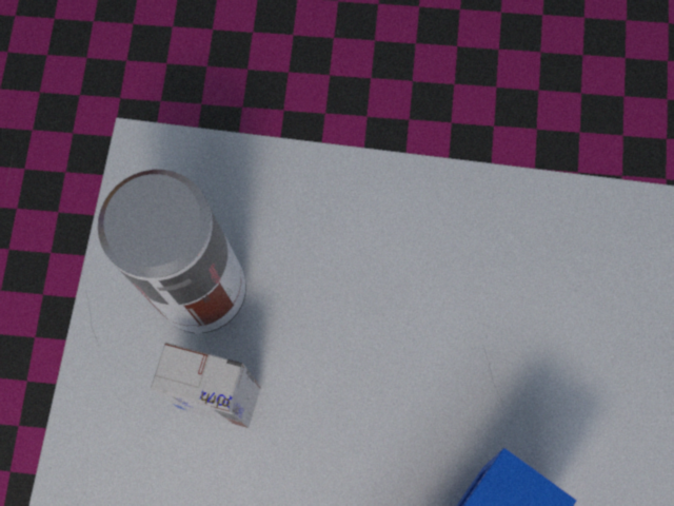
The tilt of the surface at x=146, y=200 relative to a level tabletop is 0°.
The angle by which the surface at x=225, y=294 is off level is 90°.
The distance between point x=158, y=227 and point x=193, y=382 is 3.3 in.
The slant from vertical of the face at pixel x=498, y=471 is 90°.
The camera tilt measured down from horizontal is 74°.
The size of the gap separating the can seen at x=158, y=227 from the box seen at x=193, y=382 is 0.8 in.
